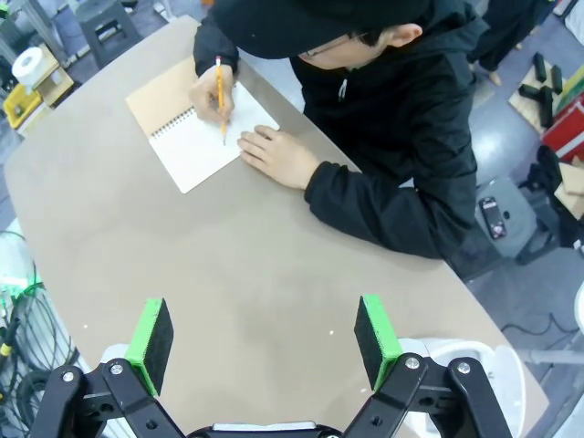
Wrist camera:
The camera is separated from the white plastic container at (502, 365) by 0.317 meters.
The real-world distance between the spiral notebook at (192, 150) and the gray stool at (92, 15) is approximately 1.625 meters.
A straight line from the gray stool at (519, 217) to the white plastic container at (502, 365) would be 0.954 meters long.
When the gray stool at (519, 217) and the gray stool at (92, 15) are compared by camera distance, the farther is the gray stool at (92, 15).
